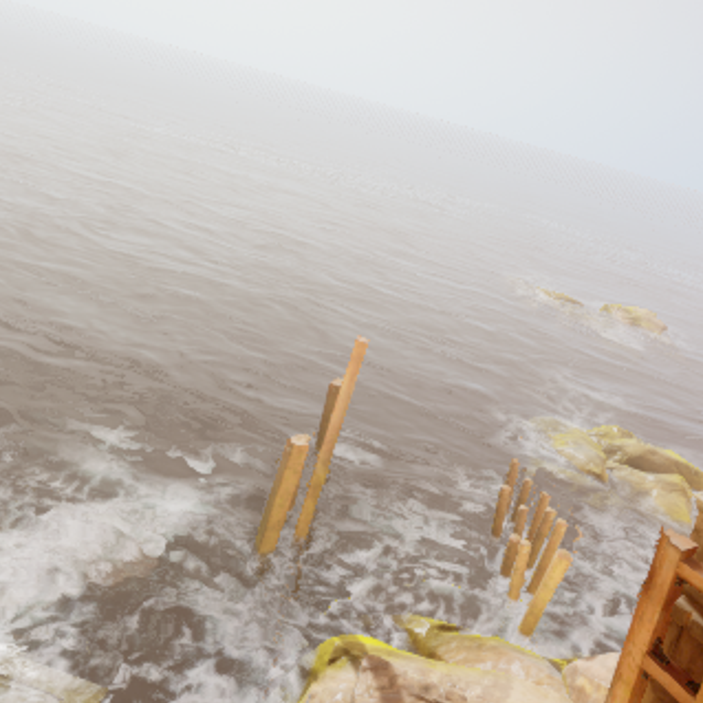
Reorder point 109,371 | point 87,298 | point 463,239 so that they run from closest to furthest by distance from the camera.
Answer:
point 109,371 < point 87,298 < point 463,239

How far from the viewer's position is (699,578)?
19.5 feet

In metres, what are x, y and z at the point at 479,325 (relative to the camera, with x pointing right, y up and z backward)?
(7.78, 1.79, -42.21)

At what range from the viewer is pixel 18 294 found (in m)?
30.0

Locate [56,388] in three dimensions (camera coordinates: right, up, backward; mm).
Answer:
(-9189, -918, -23836)

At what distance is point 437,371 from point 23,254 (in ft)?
66.4

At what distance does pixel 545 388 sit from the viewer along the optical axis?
34.7 meters

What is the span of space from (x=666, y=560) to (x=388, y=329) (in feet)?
103

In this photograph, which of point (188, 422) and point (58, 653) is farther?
point (188, 422)

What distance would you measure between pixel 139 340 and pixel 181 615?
14336 millimetres

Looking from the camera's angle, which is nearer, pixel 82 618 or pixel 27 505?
pixel 82 618

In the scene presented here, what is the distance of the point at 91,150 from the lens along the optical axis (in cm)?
6361

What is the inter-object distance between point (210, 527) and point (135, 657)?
4.34m

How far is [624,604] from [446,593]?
209 inches

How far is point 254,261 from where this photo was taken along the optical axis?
43.1m

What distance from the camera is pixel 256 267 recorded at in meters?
41.9

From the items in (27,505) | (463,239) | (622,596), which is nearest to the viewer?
(27,505)

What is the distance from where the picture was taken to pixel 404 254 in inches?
2189

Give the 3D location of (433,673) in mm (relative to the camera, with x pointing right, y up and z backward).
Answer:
(1578, -5662, -14118)

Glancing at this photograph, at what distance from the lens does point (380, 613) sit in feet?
58.8

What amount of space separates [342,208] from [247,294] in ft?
111

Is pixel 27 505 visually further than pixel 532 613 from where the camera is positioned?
Yes

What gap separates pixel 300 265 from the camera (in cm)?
4481
